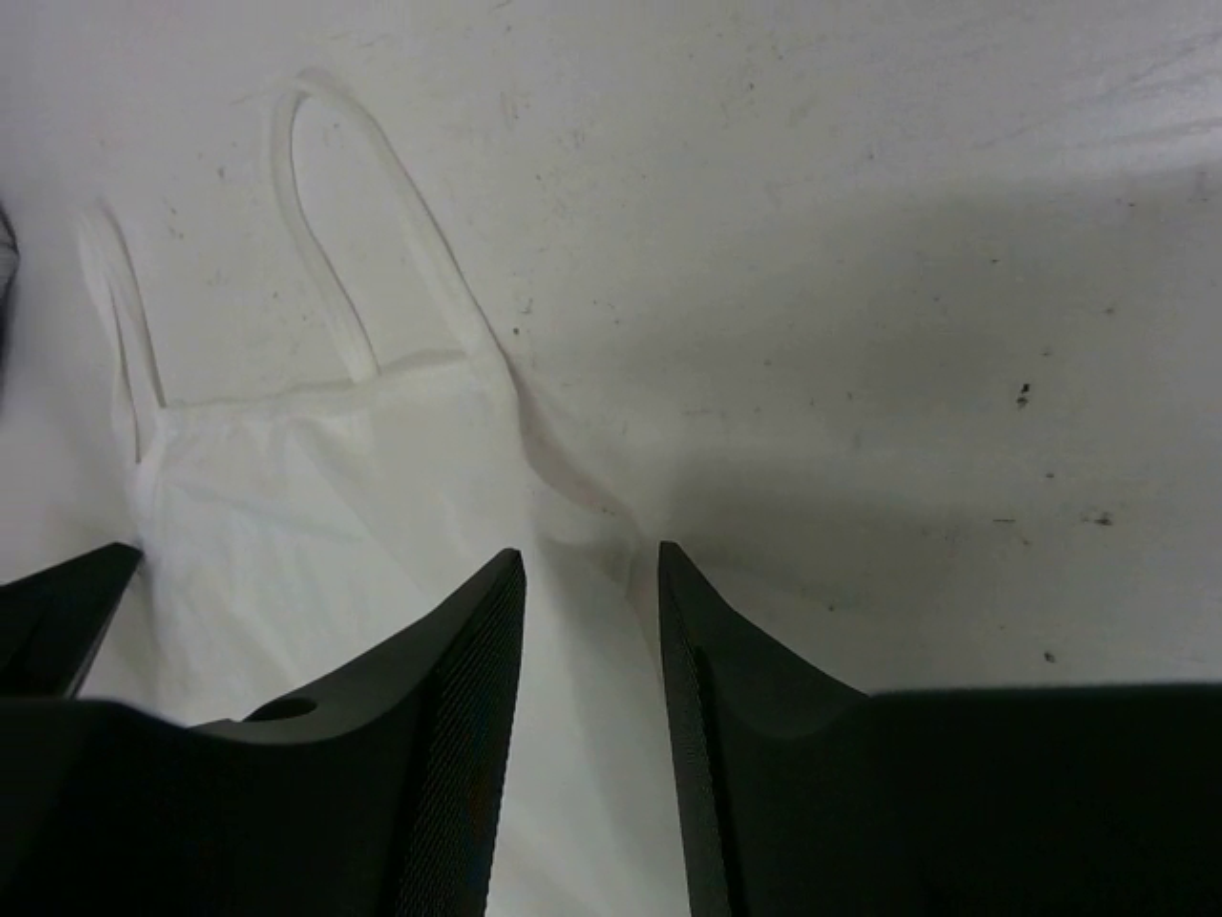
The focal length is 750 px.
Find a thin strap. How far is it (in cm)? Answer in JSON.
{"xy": [111, 285], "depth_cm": 30.6}
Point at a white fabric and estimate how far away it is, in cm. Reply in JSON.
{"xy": [308, 520], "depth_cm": 24.6}
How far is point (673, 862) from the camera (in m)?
0.175
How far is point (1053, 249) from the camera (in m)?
0.102
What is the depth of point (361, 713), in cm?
7.1
